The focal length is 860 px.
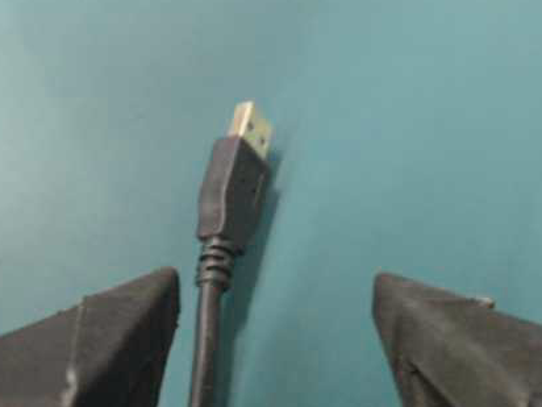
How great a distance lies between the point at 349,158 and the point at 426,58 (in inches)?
1.85

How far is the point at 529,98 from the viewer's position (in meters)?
0.253

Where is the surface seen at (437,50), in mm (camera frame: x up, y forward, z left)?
(46, 261, -50)

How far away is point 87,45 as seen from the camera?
0.246 metres

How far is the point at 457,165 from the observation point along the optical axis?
23.6 cm

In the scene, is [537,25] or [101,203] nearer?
[101,203]

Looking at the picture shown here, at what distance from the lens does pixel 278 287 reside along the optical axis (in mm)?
207

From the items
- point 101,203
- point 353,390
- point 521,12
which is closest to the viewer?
point 353,390

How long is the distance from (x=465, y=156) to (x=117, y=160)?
95mm

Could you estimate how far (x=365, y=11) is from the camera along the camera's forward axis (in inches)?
10.52

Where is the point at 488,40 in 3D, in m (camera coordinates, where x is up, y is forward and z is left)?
(0.050, 0.266, -0.066)

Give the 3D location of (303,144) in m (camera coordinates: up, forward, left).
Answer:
(0.016, 0.235, -0.009)

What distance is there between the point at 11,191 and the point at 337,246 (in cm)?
8.3

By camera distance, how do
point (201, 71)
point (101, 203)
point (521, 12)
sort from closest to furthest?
point (101, 203)
point (201, 71)
point (521, 12)

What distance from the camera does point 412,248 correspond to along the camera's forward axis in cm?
21.8

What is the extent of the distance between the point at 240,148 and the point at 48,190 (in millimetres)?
50

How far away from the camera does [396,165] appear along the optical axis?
234 millimetres

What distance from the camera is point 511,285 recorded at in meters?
0.215

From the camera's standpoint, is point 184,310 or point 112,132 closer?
point 184,310

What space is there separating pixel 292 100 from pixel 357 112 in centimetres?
1.8

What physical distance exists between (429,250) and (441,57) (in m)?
0.070

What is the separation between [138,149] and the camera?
0.227 metres

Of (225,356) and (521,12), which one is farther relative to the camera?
(521,12)
